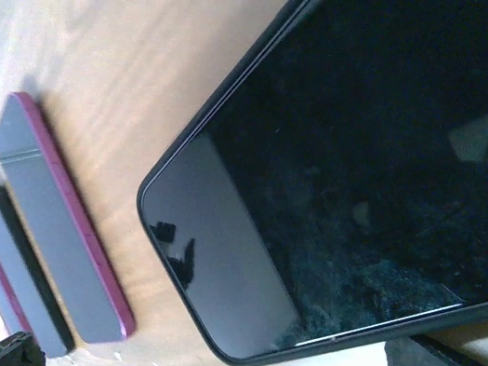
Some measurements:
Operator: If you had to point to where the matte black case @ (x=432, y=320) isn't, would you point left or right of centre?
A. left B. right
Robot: A
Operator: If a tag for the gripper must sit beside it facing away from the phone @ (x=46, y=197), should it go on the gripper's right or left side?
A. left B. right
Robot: B
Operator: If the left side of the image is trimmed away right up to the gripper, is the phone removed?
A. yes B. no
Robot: A
